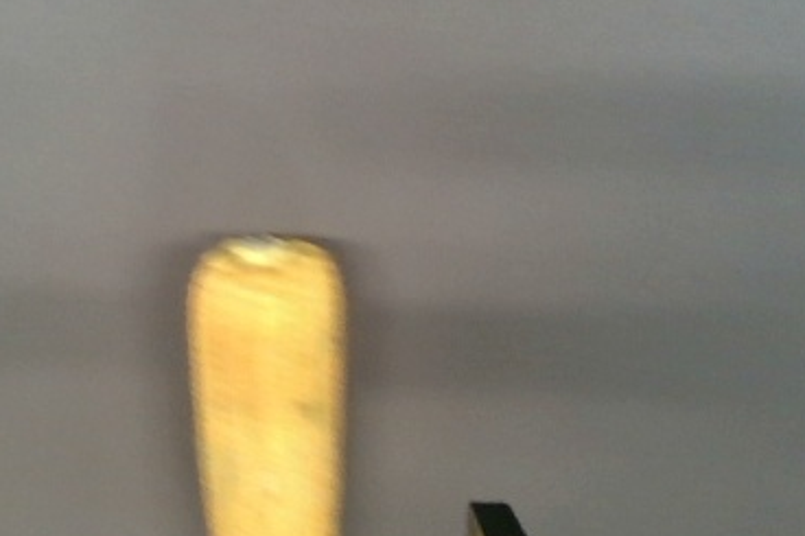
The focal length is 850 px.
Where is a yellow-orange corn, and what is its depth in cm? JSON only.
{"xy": [263, 296], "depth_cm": 27.3}
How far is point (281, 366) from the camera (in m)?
0.28
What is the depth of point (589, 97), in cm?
29.2
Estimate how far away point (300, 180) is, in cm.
30.4
